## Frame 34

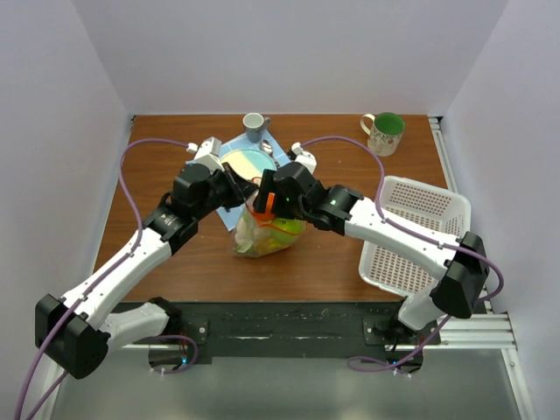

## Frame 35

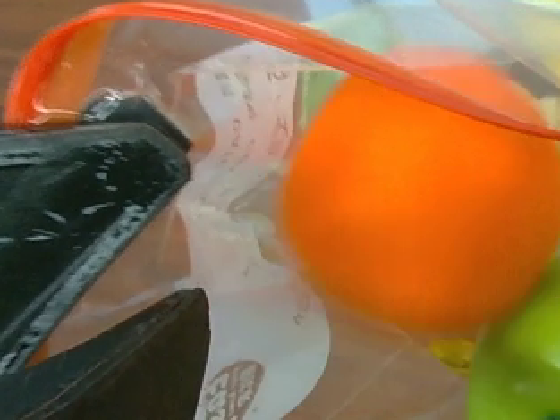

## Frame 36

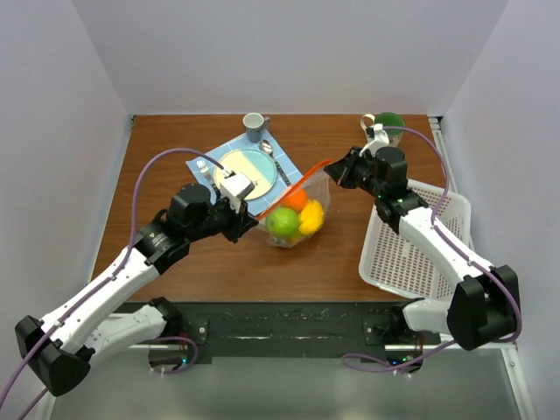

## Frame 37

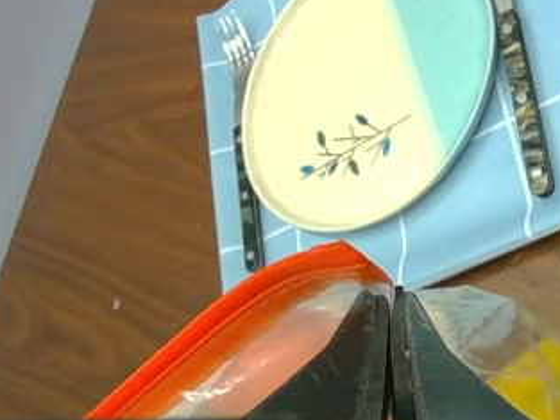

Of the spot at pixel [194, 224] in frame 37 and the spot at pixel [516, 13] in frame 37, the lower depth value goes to the spot at pixel [516, 13] in frame 37.
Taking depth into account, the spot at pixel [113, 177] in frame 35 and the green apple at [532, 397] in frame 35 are 12.9 centimetres apart.
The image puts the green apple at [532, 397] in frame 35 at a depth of 18.7 centimetres.
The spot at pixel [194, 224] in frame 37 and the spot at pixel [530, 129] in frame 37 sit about 28.9 centimetres from each other.
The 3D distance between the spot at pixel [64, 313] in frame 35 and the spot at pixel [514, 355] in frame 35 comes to 12.2 centimetres.
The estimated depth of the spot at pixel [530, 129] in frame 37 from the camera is 36.4 centimetres.
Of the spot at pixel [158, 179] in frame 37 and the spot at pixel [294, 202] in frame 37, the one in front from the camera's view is the spot at pixel [294, 202] in frame 37.
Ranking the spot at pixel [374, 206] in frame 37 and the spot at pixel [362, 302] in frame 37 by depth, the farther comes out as the spot at pixel [374, 206] in frame 37.
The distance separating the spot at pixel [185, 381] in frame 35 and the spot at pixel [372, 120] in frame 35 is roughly 7.5 centimetres.
